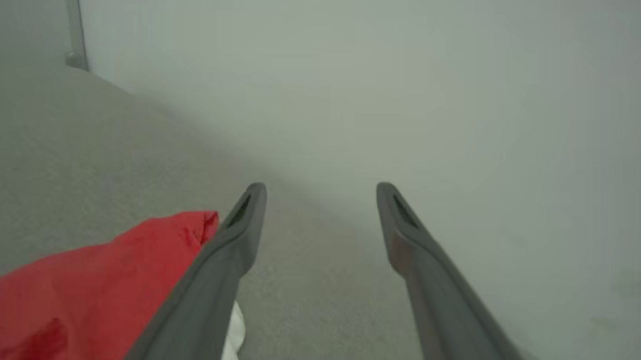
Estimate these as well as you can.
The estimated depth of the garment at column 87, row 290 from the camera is 18.3 centimetres.
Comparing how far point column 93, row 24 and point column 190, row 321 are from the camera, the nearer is point column 190, row 321.
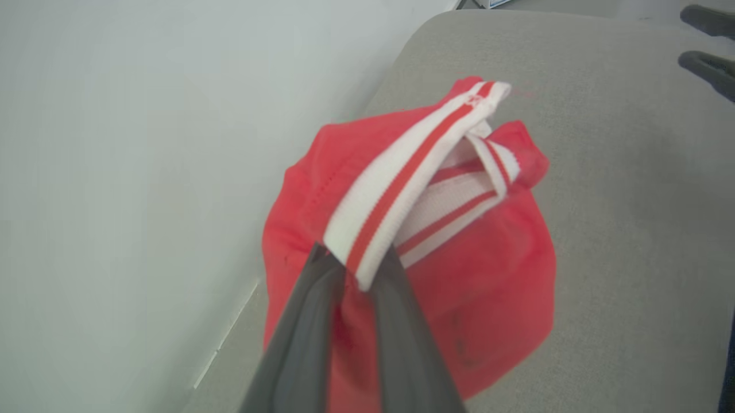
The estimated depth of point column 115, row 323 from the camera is 42.6 centimetres.
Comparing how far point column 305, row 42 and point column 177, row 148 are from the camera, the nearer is point column 177, row 148.
